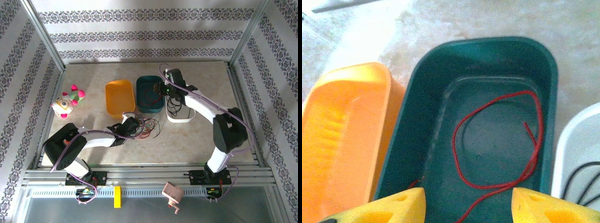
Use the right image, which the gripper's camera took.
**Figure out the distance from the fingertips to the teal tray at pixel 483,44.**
18.0 centimetres

